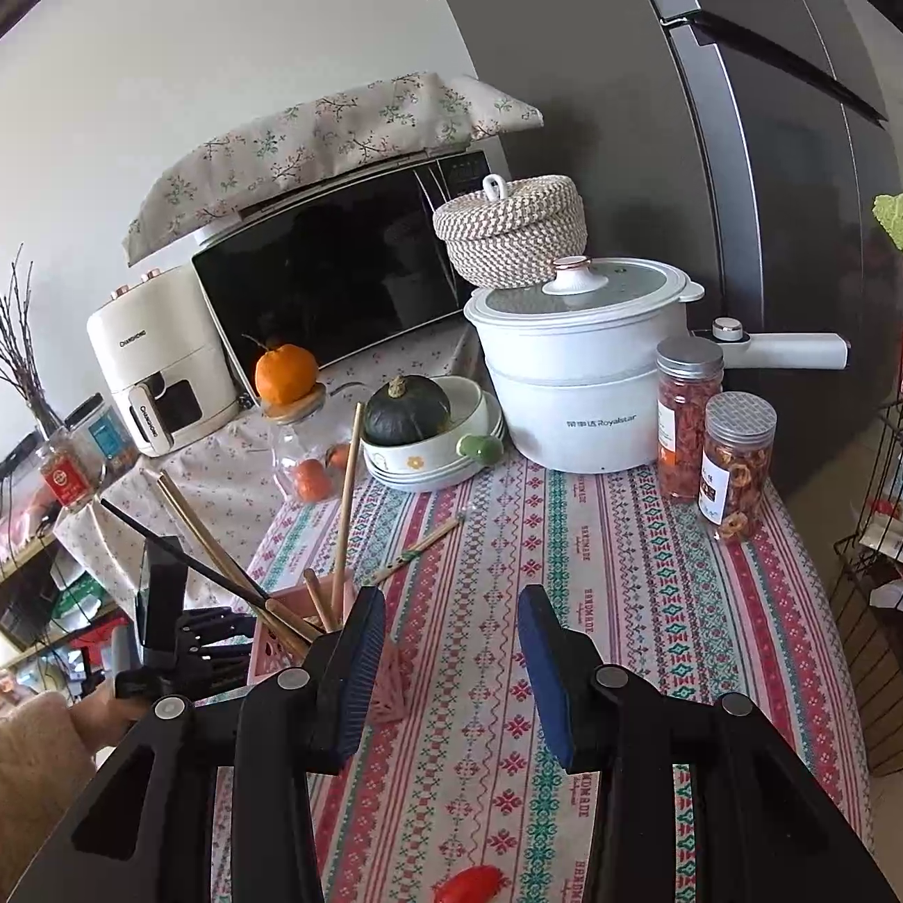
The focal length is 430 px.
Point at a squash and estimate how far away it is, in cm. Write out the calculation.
Pixel: (410, 409)
Opposite edges: (365, 413), (449, 406)
Span in the image = √((449 - 365)² + (413 - 406)²) = 84 px
True span ≈ 9.5 cm
Depth = focal length · true span / span in the image = 430 · 9.5 / 84 = 48.6 cm
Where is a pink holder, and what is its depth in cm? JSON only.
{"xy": [267, 656], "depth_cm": 25.7}
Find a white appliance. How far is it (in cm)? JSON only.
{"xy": [155, 340], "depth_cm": 52.3}
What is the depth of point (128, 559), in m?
0.632
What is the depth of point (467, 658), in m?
0.317
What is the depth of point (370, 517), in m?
0.487
